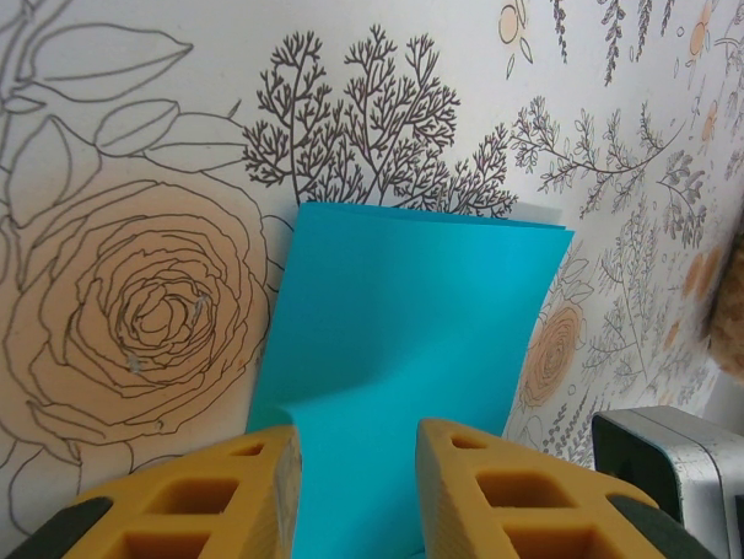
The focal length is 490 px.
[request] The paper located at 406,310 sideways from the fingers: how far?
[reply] It's 1.1cm to the right.
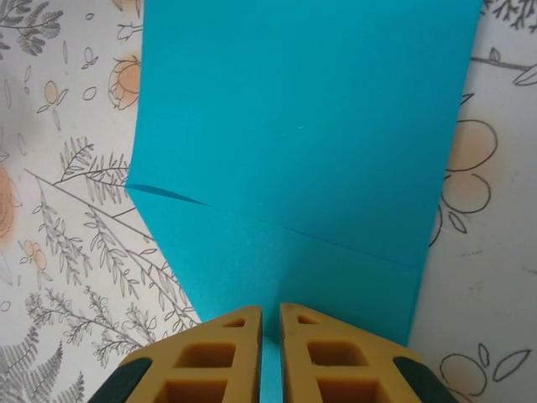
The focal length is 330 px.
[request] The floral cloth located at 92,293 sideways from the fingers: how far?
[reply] It's 7.6cm to the left.
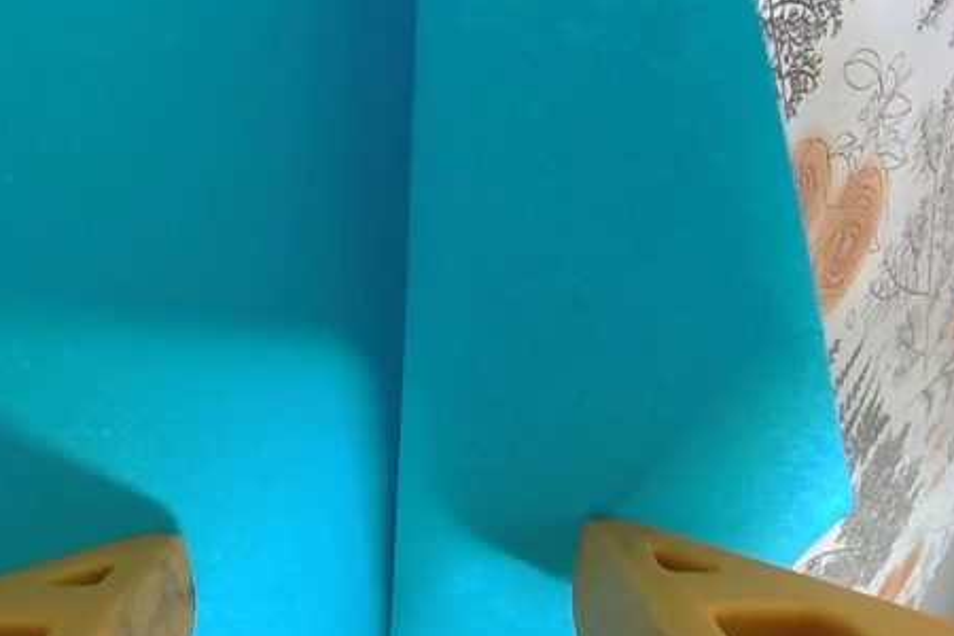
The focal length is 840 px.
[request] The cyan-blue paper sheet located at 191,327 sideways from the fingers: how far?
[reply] It's 1.8cm to the left.
